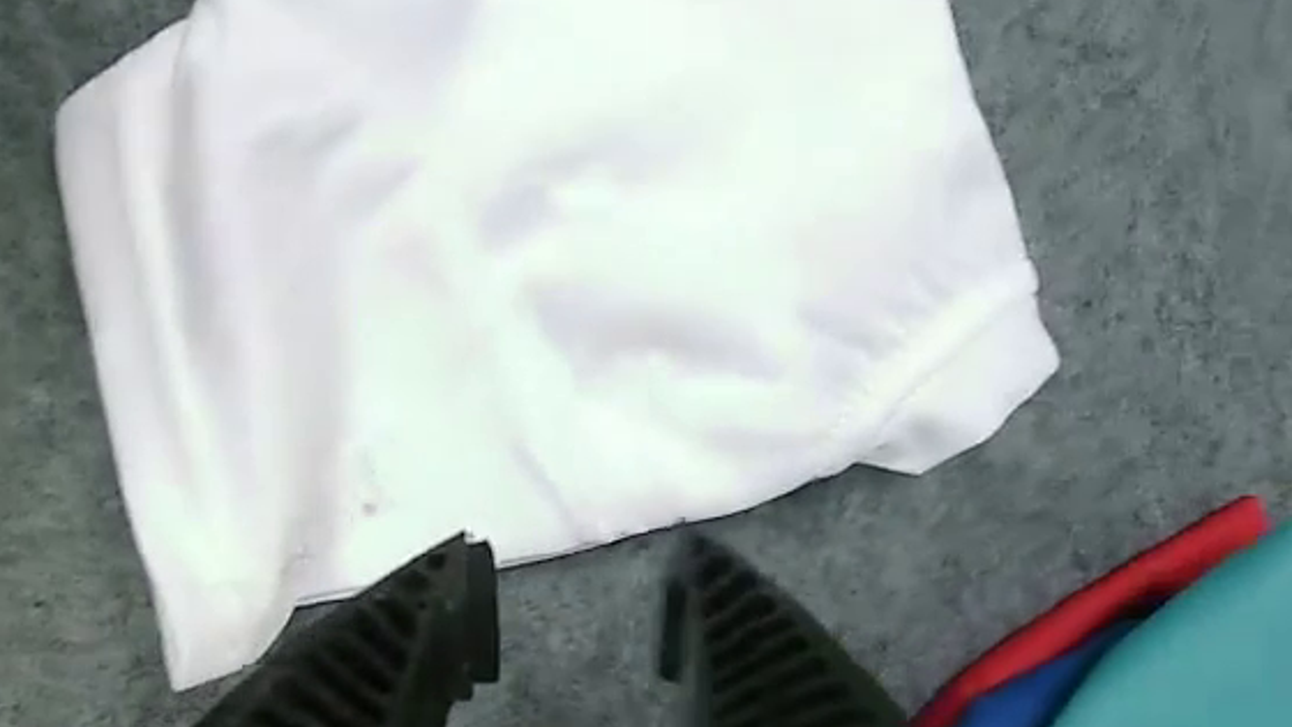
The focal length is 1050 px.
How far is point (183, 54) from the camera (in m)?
0.203
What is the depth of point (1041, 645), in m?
0.277
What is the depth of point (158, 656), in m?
0.212
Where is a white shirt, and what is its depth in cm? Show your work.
Position in the image: (575, 238)
Edge pixels: (88, 321), (962, 63)
Apparent size = √((962 − 88)² + (321 − 63)²) = 911 px
Physical size ≈ 21.4 cm
Distance = focal length × physical size / apparent size = 1050 × 21.4 / 911 = 24.7 cm
